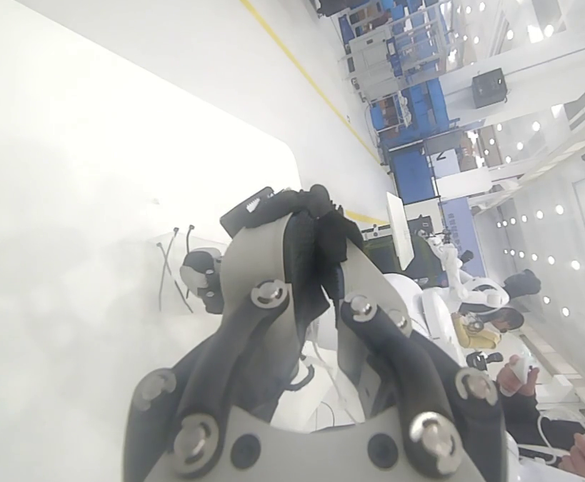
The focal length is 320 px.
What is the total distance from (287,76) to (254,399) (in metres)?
3.139

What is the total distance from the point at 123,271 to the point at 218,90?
173.0 centimetres

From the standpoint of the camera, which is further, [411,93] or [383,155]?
[383,155]

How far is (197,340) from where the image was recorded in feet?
1.403

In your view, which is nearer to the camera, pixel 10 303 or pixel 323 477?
pixel 323 477

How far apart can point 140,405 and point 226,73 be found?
85.99 inches

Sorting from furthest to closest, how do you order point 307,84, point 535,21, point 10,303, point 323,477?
point 535,21 → point 307,84 → point 10,303 → point 323,477

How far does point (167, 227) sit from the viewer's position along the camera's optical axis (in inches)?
16.61

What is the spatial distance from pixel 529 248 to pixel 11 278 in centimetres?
760.4

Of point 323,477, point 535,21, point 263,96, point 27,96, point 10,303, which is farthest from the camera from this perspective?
point 535,21

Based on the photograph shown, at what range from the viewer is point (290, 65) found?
9.678 feet

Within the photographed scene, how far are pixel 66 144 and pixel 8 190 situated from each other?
0.073 metres

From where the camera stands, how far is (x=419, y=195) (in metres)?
5.695

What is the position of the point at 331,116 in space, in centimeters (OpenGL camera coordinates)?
(50.6, 154.0, -376.4)

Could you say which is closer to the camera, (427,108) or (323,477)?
(323,477)

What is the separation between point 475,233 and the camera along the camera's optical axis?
225.80 inches

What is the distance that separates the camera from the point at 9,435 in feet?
0.842

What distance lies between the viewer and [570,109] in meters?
4.672

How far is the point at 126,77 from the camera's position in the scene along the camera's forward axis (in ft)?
1.354

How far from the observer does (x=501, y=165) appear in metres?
5.821

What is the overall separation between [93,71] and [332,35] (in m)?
5.302

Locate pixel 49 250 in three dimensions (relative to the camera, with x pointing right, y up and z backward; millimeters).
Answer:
(-208, -6, -301)

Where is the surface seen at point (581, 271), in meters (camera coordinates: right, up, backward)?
(5.320, -0.550, -5.363)
